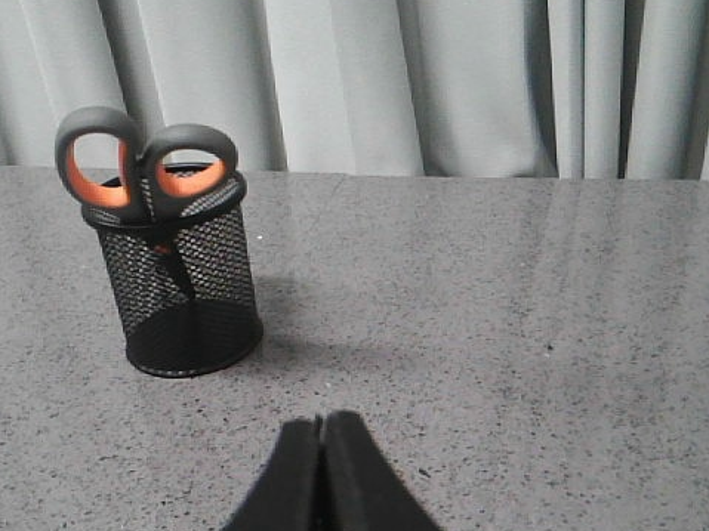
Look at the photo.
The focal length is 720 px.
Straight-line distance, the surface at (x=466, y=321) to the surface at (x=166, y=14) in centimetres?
40.2 centimeters
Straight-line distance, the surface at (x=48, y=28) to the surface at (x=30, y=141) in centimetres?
15.0 centimeters
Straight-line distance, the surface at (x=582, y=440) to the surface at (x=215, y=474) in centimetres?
17.1 centimeters
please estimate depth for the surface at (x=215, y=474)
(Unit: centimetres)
Maybe 33.5 centimeters.
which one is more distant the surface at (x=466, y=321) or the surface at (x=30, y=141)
Looks like the surface at (x=30, y=141).
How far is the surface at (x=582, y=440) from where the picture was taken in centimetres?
Roughly 34.3 centimeters.
